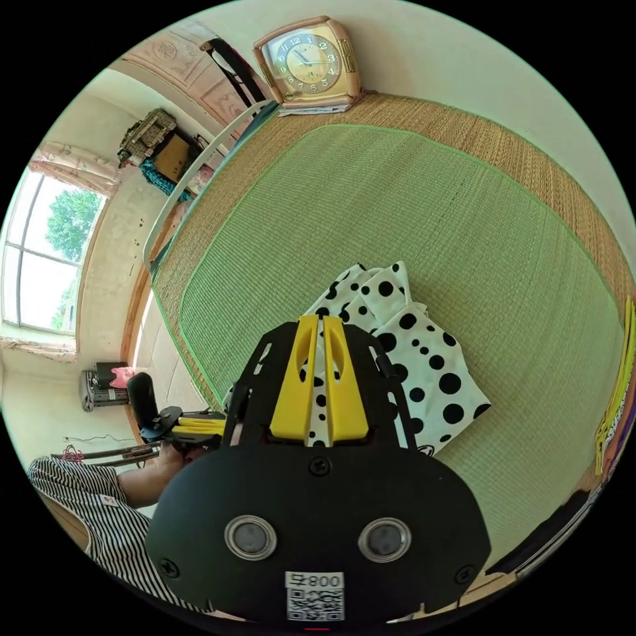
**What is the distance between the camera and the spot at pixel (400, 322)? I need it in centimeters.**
Roughly 21.2 cm

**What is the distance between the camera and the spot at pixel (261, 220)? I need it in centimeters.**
Roughly 35.2 cm

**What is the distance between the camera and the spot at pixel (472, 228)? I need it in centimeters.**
Roughly 19.7 cm

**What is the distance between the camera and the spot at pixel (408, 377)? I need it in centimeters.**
Roughly 20.4 cm

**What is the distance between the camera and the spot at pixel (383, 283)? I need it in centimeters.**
Roughly 21.7 cm

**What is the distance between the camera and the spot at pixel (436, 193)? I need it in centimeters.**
Roughly 21.9 cm

